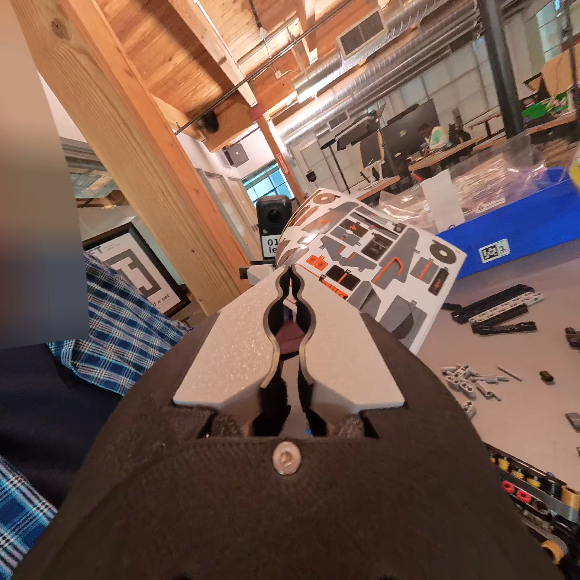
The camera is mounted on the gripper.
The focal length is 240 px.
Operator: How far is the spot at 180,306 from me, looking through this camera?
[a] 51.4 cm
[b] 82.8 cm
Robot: [b] 82.8 cm
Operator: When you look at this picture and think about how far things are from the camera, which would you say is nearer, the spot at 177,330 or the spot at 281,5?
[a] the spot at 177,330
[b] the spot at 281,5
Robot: [a] the spot at 177,330
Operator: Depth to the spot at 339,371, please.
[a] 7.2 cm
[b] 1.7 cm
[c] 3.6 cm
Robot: [a] 7.2 cm
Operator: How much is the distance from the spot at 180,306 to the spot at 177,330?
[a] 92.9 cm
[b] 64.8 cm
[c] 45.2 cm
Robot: [c] 45.2 cm
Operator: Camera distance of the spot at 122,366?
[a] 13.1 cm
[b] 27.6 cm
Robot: [b] 27.6 cm
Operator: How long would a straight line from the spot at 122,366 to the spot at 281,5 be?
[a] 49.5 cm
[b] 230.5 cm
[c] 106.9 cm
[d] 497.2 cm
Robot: [d] 497.2 cm
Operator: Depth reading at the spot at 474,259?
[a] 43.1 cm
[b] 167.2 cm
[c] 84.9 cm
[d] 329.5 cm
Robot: [a] 43.1 cm
